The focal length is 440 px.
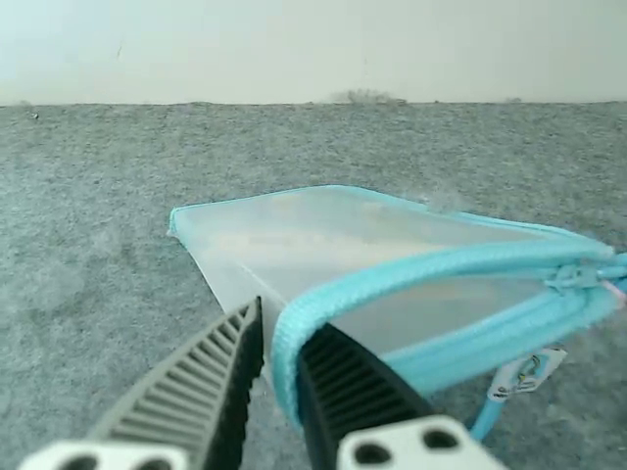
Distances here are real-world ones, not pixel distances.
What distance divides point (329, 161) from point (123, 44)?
22.6 centimetres

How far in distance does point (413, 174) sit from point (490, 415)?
0.658 feet

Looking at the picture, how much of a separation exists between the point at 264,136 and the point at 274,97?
2.70 inches

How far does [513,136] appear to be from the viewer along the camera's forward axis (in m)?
0.400

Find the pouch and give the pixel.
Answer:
(353, 245)

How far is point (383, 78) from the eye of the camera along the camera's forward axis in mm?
436

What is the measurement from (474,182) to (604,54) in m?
0.217

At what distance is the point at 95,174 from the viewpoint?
35.7 cm

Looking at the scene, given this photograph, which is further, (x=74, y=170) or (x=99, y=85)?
(x=99, y=85)

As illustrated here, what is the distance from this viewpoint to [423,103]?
0.450m

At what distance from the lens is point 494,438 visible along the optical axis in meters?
0.200

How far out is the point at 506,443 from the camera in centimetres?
19.9

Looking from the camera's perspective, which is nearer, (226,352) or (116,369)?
(226,352)

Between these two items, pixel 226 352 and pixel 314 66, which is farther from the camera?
pixel 314 66

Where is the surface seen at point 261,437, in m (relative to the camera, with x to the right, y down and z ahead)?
(-0.023, 0.092, 0.203)

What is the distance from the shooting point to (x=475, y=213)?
32.1 centimetres

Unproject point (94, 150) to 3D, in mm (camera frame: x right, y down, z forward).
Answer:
(-188, -75, 384)

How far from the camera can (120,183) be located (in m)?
0.348
